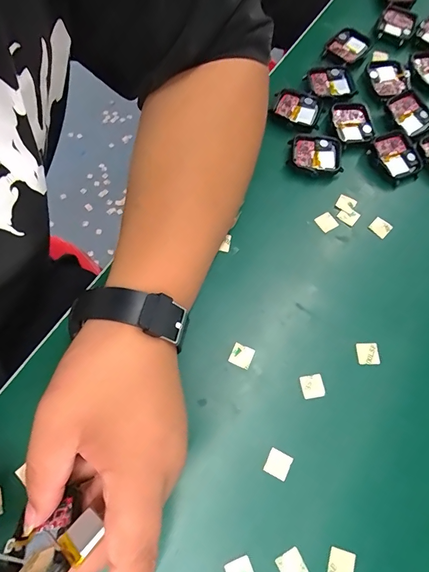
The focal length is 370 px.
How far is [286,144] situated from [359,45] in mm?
148

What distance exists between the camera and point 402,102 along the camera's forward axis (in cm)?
34.1

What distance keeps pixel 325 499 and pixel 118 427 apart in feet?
0.49

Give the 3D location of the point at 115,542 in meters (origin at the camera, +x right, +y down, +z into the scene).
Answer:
(-0.043, 0.112, 0.162)

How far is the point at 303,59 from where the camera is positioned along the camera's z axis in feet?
1.20

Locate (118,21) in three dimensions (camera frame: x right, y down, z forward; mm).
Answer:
(-55, -151, 212)

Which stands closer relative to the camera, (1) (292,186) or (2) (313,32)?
(1) (292,186)

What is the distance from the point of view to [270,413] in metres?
0.26

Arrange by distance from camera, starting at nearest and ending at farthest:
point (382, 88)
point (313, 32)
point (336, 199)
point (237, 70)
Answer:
1. point (237, 70)
2. point (336, 199)
3. point (382, 88)
4. point (313, 32)

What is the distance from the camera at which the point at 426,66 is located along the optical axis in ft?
1.20

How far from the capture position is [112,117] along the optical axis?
123.0 cm

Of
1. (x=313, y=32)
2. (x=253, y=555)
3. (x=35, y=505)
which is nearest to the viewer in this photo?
(x=35, y=505)

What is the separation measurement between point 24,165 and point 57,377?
12.5 cm

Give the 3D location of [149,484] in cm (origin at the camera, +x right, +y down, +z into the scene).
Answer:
(-3.0, 9.2, 17.2)

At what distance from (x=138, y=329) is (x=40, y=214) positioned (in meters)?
0.11

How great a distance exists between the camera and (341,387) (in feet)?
0.88

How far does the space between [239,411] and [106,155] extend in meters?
1.12

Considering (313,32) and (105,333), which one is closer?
(105,333)

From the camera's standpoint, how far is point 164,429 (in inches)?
7.29

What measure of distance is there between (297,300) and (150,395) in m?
0.14

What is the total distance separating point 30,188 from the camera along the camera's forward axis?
0.750ft

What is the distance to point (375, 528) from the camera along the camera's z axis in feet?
0.78

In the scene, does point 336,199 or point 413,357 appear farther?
point 336,199
